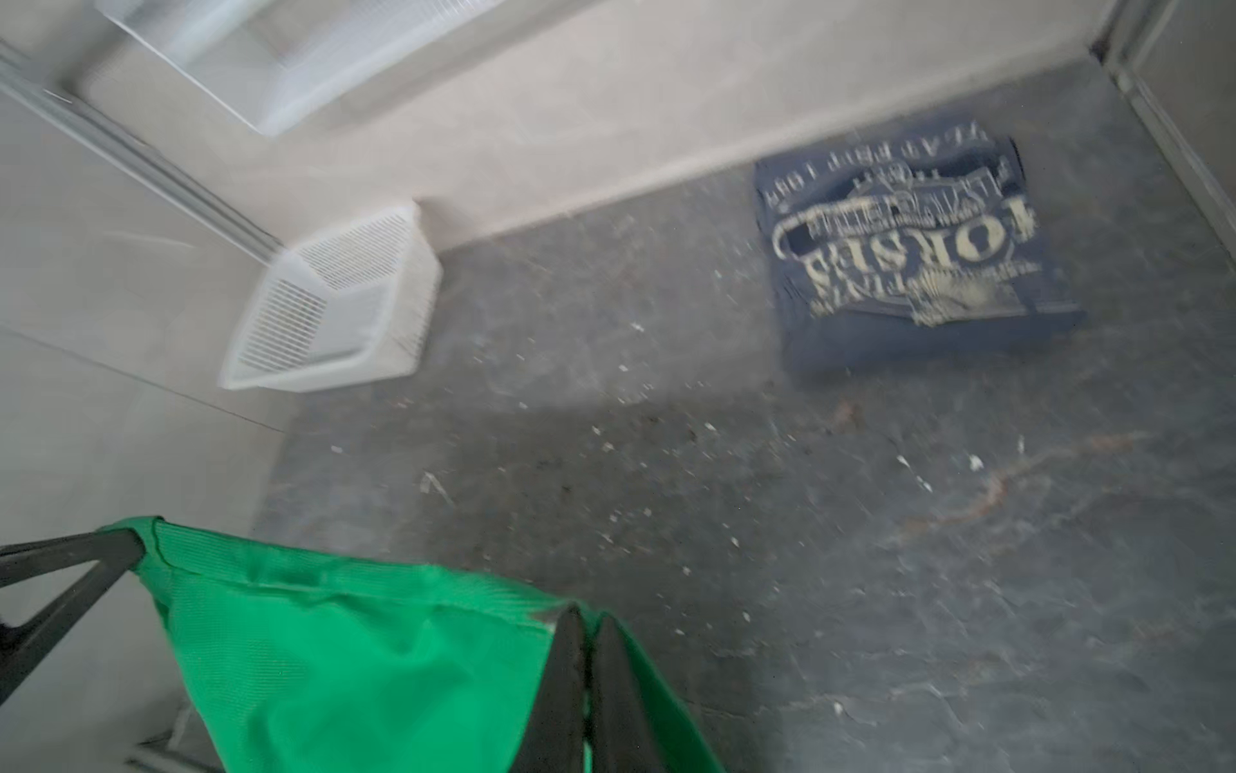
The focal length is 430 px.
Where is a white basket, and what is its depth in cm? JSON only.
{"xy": [337, 315], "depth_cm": 79.2}
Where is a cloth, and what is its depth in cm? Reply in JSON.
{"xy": [898, 223], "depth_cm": 40.8}
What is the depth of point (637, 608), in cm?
39.9
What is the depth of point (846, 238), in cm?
41.8
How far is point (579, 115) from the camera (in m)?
0.55
